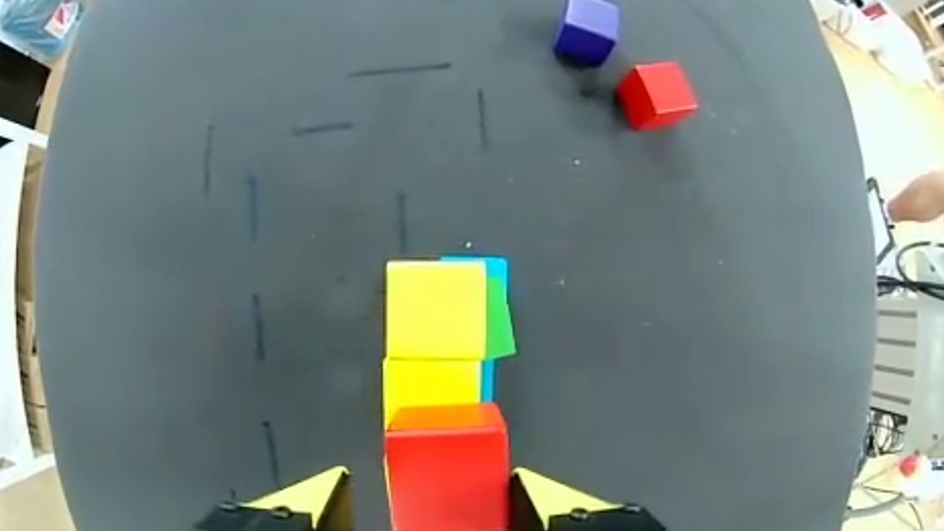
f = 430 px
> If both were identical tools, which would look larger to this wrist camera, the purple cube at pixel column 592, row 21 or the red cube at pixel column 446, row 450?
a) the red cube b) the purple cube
a
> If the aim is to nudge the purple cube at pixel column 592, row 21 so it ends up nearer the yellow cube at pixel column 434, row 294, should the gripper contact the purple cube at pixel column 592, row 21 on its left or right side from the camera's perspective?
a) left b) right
b
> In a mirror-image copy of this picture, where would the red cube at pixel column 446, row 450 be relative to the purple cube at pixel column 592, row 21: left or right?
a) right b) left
a
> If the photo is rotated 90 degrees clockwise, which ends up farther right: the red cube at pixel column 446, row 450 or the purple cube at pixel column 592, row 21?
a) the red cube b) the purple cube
b
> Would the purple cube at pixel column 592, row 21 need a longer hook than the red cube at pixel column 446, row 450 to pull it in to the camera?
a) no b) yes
b
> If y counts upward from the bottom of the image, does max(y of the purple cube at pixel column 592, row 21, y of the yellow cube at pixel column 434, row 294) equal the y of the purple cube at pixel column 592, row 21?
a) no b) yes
b
